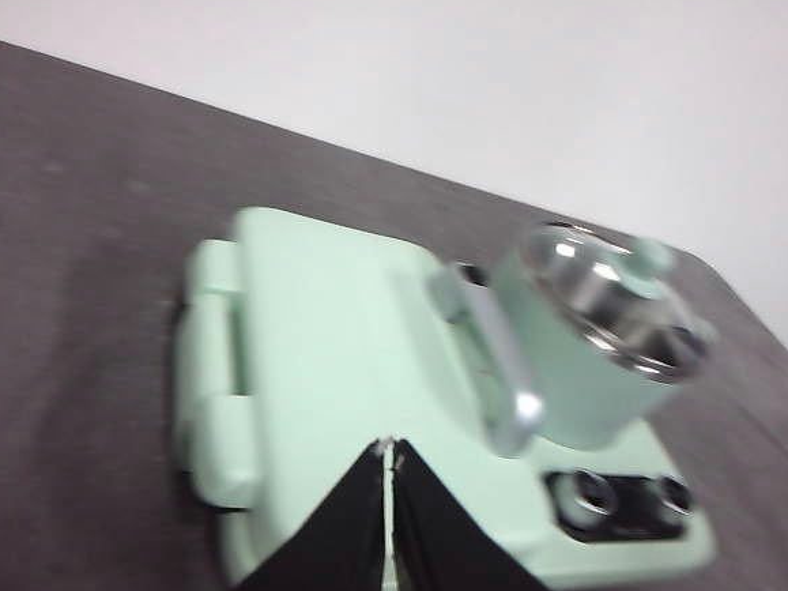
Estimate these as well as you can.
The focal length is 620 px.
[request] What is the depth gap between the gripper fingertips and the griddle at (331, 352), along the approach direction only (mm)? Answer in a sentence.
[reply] Only counting the approach direction, the griddle at (331, 352) is forward of the fingertip plane by 213 millimeters.
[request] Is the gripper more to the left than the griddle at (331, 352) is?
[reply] No
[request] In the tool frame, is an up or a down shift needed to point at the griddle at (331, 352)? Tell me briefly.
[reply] Move down.
